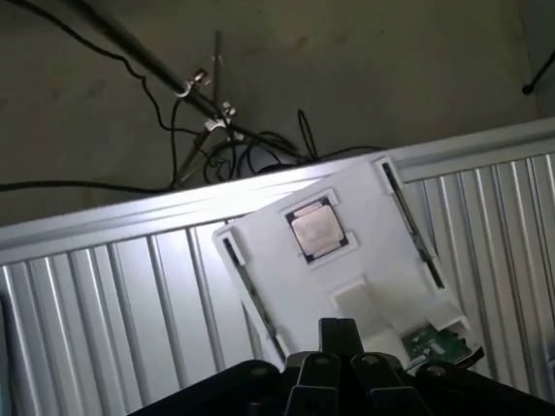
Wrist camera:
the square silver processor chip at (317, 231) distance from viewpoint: 0.37 meters
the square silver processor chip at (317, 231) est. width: 0.04 meters
